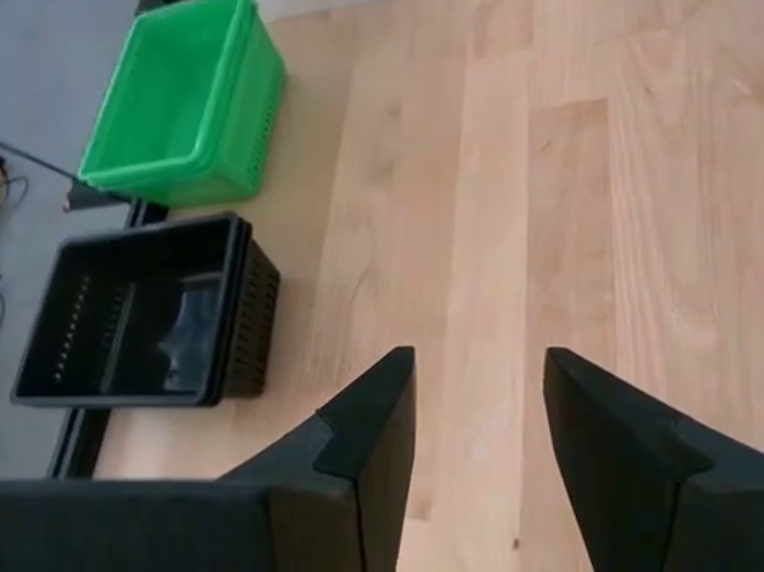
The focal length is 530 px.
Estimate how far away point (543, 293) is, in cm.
29.1
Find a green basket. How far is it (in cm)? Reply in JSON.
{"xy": [189, 111], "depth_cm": 44.4}
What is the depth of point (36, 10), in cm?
266.8
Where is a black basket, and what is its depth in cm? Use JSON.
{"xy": [151, 333], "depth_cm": 37.5}
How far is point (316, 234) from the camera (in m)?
0.366
